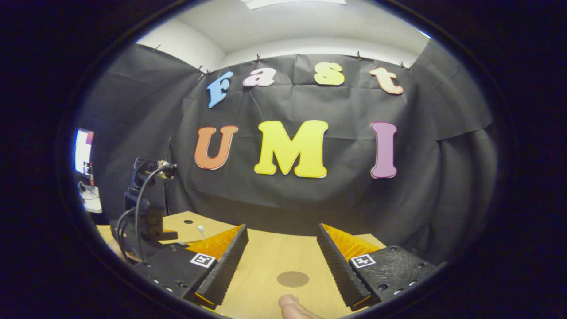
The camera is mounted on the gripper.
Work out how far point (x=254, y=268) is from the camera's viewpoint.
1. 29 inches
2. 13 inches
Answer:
2. 13 inches
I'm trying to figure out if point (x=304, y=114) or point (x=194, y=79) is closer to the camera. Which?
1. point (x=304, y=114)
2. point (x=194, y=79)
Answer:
1. point (x=304, y=114)
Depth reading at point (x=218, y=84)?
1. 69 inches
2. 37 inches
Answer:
2. 37 inches
